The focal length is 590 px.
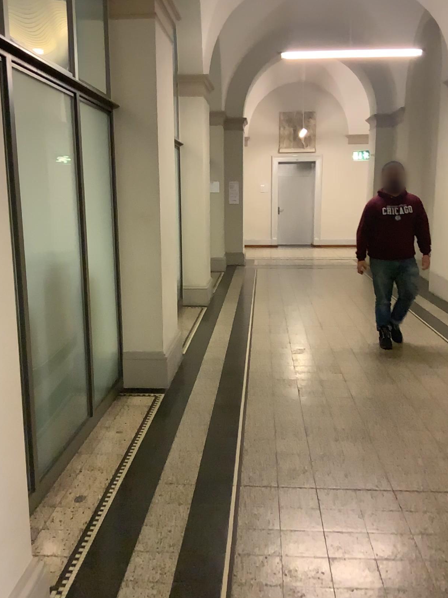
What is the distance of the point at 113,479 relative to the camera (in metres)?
3.24

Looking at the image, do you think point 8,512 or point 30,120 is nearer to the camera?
point 8,512

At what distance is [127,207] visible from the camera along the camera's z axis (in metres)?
4.51

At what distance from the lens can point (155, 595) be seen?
7.57 feet

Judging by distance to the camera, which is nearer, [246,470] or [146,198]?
[246,470]

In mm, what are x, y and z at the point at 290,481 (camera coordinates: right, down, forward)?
(362, 988, 3194)

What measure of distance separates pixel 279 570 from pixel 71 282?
2024 millimetres

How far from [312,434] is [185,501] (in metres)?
1.11

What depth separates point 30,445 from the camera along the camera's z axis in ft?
6.76

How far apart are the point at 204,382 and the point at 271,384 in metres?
0.55

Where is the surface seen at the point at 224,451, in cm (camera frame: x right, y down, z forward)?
(0, 92, 358)

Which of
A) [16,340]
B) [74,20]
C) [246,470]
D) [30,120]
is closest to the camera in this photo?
[16,340]

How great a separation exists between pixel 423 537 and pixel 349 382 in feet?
7.16

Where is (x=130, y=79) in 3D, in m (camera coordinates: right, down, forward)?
(-0.70, -1.63, 4.35)

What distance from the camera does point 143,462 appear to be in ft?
11.3

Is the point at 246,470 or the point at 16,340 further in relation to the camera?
the point at 246,470

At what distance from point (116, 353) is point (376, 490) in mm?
2422

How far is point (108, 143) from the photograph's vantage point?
4.41 meters

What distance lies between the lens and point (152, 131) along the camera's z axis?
4425 mm

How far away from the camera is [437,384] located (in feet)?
15.7

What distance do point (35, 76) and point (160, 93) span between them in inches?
65.3

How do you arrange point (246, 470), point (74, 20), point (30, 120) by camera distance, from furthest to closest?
point (74, 20) > point (246, 470) > point (30, 120)

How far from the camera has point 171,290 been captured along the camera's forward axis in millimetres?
4751
